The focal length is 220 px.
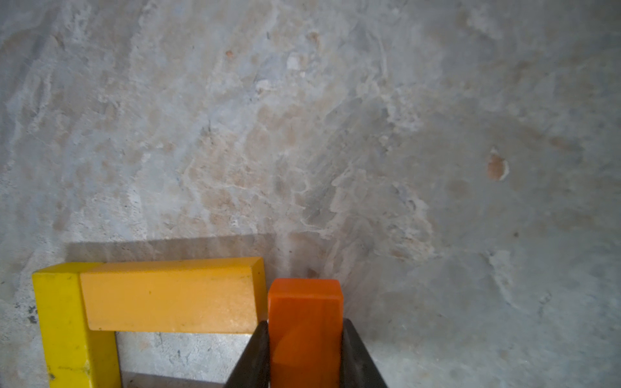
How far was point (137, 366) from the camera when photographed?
129 millimetres

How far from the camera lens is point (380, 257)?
10.2 cm

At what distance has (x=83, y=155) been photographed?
0.122 metres

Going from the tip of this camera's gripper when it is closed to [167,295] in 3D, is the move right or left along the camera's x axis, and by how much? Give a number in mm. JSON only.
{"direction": "left", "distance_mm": 63}

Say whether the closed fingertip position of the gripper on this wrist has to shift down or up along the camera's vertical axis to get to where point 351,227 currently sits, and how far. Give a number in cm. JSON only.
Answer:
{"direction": "up", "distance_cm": 4.1}

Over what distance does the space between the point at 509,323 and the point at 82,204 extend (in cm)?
22.5

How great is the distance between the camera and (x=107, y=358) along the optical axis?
0.122 meters

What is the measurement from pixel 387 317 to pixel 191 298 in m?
0.092

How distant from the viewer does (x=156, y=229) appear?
0.118m

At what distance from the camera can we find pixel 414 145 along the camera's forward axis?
0.312 ft

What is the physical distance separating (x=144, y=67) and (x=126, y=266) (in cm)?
9.6

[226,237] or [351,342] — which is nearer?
[351,342]

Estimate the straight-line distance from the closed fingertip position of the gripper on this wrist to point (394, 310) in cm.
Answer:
4.5

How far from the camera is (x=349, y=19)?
94 mm

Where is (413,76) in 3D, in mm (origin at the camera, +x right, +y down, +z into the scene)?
(48, -51, 92)

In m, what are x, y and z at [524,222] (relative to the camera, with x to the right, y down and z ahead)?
(0.094, 0.006, 0.091)

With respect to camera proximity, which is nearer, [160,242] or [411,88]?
[411,88]

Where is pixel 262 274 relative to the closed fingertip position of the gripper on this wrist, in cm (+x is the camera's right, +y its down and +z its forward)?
(-1.9, -2.0, 1.0)

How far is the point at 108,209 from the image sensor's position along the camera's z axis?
122mm

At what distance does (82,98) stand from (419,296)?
0.651ft

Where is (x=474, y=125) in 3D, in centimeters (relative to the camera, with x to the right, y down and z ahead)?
(7.2, -3.1, 9.1)

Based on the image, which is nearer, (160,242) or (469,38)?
(469,38)

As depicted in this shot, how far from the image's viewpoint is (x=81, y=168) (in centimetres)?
12.3

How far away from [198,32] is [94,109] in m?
0.070
